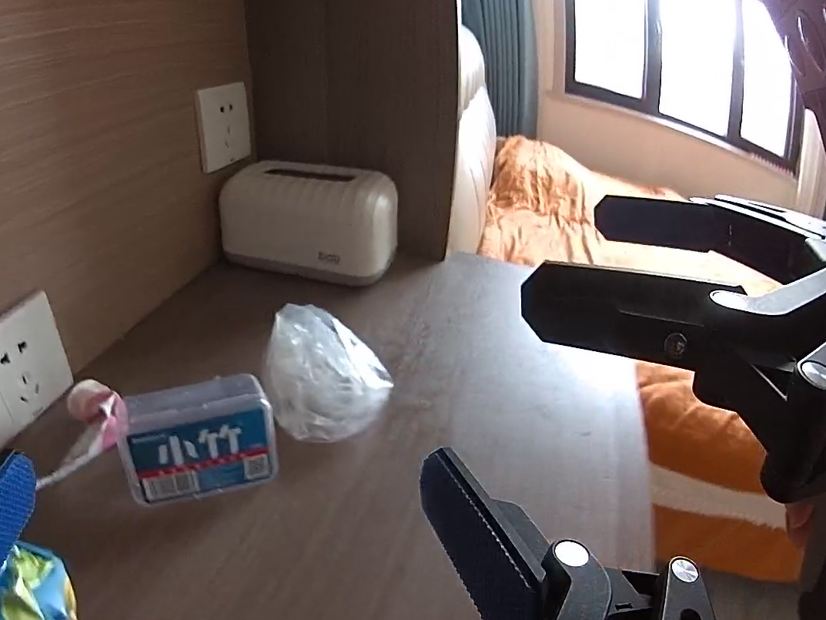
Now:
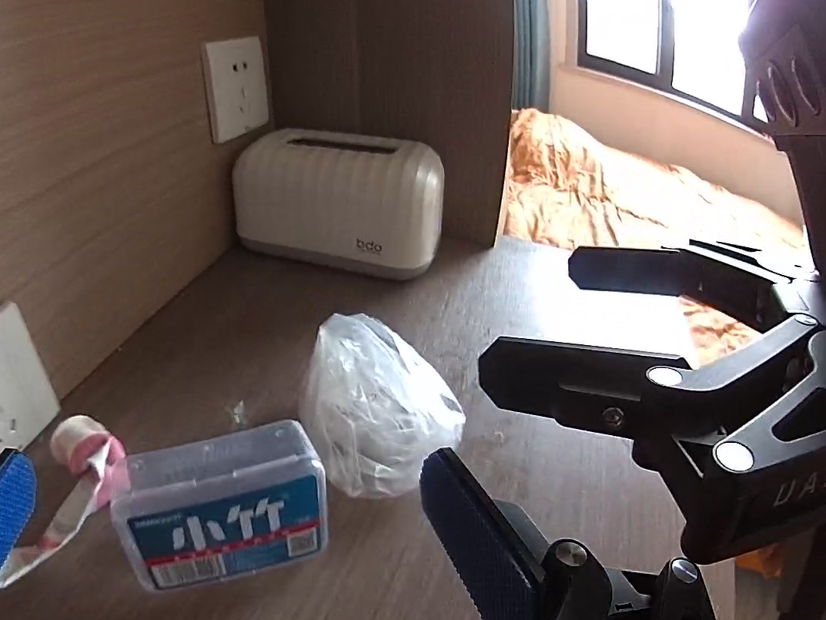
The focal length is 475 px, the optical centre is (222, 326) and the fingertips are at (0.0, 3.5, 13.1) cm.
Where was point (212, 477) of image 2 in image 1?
[188, 408]
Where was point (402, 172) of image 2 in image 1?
[358, 195]
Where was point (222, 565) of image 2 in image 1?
[196, 482]
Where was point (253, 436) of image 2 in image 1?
[220, 383]
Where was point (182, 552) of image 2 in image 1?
[165, 467]
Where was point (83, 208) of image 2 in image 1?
[99, 221]
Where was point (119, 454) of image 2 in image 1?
[121, 405]
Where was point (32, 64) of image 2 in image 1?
[64, 108]
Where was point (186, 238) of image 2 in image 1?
[180, 250]
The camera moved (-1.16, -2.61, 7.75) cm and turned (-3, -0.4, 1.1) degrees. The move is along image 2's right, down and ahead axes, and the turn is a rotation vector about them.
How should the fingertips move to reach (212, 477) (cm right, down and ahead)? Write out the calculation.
Same point in image 1: (188, 408)
Lens distortion: small
With the camera's turn undone = (188, 408) rotated by (3, 0.4, -1.1) degrees = (193, 383)
Parallax in y = 383 - 477 = -94 px
Pixels from centre = 383 - 326 = 57 px
Depth = (focal length * move down - pixels from centre * move ahead) / parallax = (475 * (-2.61) - 57 * 7.75) / (-94) = (-1239.75 - 441.75) / (-94) = -1681.5 / (-94) = 17.9 cm
Right of the camera: about -0.4 cm
Down from the camera: about 5.9 cm
From the fingertips = (right, down, depth) - fingertips = (-0.4, 5.9, 17.9) - (0.0, 3.5, 13.1) = (-0.4, 2.4, 4.8) cm
Between the fingers? no
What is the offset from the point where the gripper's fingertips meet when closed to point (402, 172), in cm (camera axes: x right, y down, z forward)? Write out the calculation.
Same point in image 1: (358, 195)
Lens distortion: too large to triangulate
Depth: about 31.4 cm
Right of the camera: about 13.1 cm
Down from the camera: about -11.2 cm
From the fingertips = (right, down, depth) - fingertips = (13.1, -11.2, 31.4) - (0.0, 3.5, 13.1) = (13.1, -14.7, 18.3) cm
Between the fingers? no
